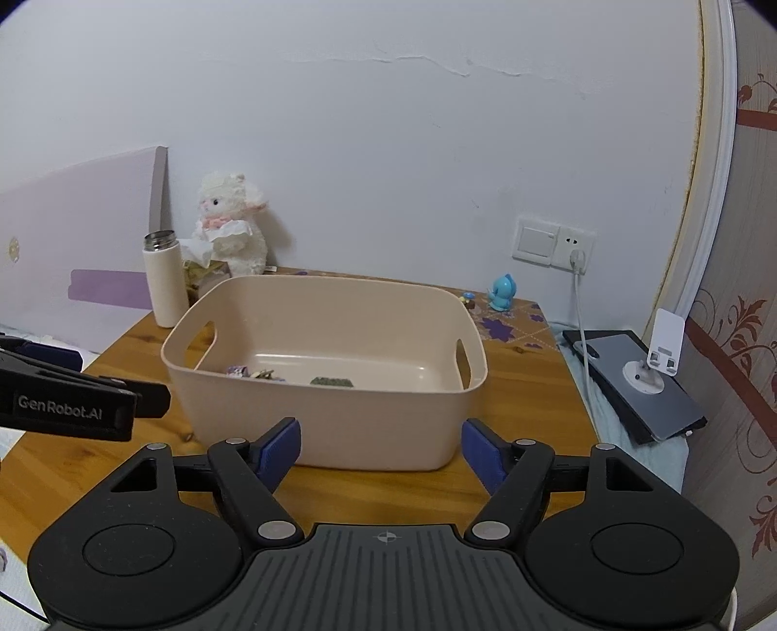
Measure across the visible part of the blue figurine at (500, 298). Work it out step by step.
True size ≈ 7.4 cm
Edges: (496, 311), (508, 274)
Apparent size = √((508 − 496)² + (311 − 274)²) = 39 px
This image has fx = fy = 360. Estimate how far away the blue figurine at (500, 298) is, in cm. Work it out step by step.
Depth = focal length × true size / apparent size = 360 × 7.4 / 39 = 68.3 cm
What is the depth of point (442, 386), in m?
0.44
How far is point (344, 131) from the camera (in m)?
0.60
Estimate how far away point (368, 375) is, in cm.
46.2
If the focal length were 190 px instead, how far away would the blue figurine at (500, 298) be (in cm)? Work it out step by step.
Depth = focal length × true size / apparent size = 190 × 7.4 / 39 = 36.1 cm
